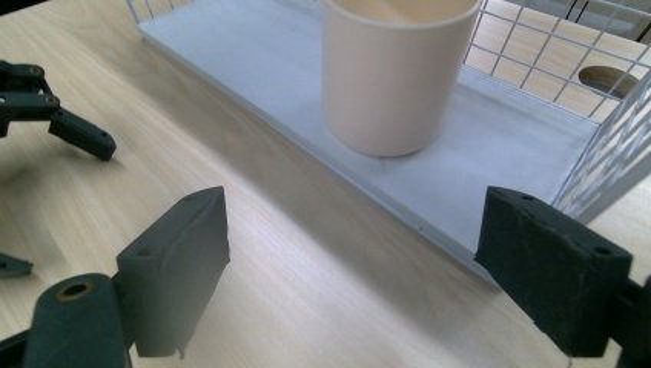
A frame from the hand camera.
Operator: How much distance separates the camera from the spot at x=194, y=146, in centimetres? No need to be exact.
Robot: I'd say 25 cm.
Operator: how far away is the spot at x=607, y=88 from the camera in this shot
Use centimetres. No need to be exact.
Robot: Looks like 29 cm.
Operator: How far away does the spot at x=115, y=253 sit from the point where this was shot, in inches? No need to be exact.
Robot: Around 8 in.
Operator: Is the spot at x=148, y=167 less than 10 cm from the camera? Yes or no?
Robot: no
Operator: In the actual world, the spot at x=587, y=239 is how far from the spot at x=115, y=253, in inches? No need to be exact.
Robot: Around 9 in.
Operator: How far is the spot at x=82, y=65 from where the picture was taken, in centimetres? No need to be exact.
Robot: Depth: 32 cm.
